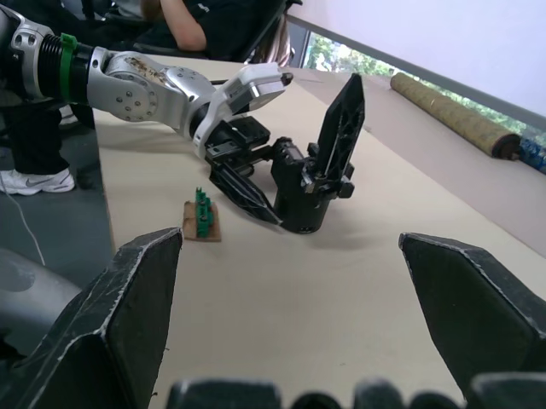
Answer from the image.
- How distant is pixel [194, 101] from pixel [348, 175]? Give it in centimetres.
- 16.3 centimetres
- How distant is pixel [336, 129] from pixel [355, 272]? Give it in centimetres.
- 10.9 centimetres
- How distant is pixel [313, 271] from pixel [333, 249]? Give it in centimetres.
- 3.5 centimetres
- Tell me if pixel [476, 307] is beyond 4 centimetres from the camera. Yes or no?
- Yes
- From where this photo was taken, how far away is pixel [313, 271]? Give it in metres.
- 0.252 metres
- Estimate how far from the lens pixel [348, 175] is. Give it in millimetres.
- 274 millimetres
